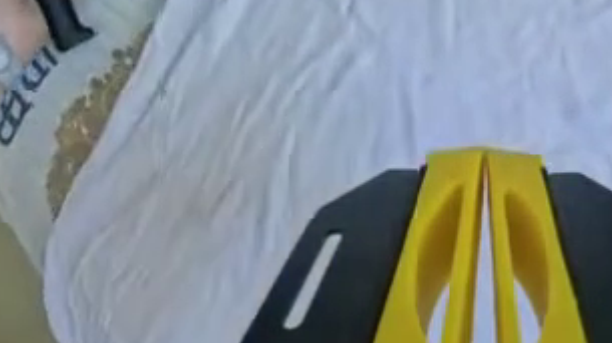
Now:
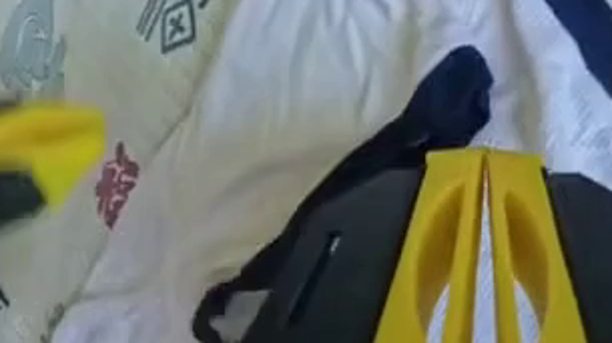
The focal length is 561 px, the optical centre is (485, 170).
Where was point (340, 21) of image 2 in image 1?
out of view
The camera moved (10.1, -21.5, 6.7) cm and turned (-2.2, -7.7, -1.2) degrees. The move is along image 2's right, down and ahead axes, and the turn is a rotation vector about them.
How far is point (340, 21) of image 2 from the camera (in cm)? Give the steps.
Same point in image 1: out of view, so can't triangulate
Depth ≈ 24.5 cm
